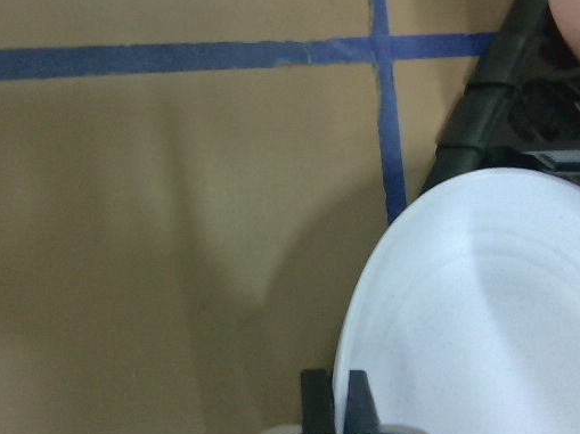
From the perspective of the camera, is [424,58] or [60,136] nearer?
[60,136]

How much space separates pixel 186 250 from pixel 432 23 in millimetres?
135

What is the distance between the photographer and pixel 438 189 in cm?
16.7

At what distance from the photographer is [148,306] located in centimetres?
18.3

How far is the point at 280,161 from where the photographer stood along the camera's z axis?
0.646ft

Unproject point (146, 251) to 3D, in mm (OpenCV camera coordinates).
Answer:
(-49, 12, 182)

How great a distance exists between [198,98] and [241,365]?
3.84 inches

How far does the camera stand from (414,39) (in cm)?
21.4

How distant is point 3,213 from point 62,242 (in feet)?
0.06

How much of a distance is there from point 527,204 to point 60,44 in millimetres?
167

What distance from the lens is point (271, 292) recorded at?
0.20 m

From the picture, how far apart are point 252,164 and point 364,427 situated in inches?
4.03

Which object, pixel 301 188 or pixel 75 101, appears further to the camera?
pixel 301 188

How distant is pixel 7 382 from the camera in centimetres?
16.9

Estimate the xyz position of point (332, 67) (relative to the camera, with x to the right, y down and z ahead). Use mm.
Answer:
(16, -57, 203)

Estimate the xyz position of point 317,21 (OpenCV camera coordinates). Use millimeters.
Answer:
(10, -74, 200)

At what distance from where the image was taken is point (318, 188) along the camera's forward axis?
0.664 ft

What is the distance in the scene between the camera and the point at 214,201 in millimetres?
189

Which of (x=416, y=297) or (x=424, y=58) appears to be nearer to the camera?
(x=416, y=297)

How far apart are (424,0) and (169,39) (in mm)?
105

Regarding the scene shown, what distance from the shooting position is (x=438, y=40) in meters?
0.22
